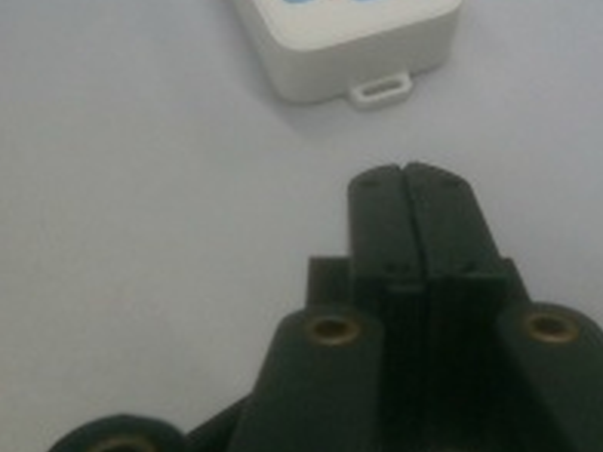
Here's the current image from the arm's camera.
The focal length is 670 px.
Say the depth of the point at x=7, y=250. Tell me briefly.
The camera is 21.1 cm from the point at x=7, y=250.
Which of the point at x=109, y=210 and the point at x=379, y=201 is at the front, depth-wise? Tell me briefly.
Pretty sure it's the point at x=379, y=201.
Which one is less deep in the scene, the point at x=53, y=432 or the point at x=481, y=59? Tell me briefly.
I'd say the point at x=53, y=432.
